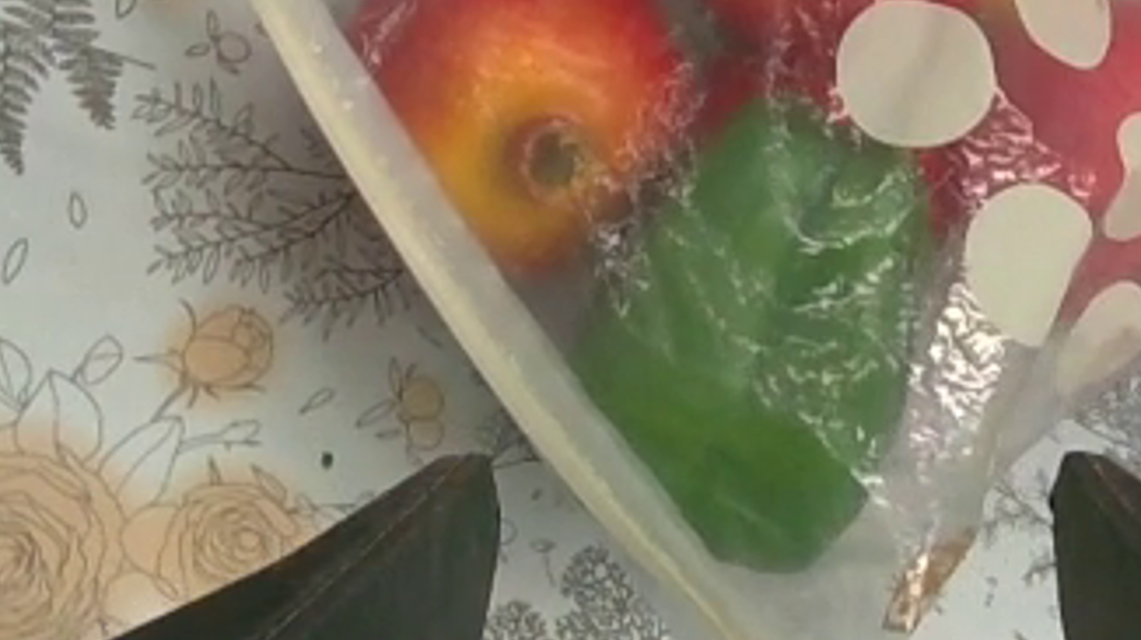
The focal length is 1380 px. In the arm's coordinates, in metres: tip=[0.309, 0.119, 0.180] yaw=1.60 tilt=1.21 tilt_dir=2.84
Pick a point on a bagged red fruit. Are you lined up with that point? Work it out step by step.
Bagged red fruit: pixel (747, 50)
Going straight down, the gripper lands at: (216, 537)
Gap right in the image: about 0.053 m
Gap up in the image: about 0.087 m
Image right, in the arm's axes = (cos(yaw), sin(yaw)) = (cos(1.60), sin(1.60)) = (-0.029, 1.000)
Image up, in the arm's axes = (-sin(yaw), cos(yaw)) = (-1.000, -0.029)
Move = gap right * image right + gap up * image up = 0.053 * (-0.029, 1.000) + 0.087 * (-1.000, -0.029) = (-0.089, 0.050) m
New position = tip + move = (0.309, 0.119) + (-0.089, 0.050) = (0.220, 0.169) m
Length of the move = sqrt((-0.089)^2 + 0.050^2) = 0.102 m
Lined up (within 0.02 m)? 0.102 >= 0.02, so no
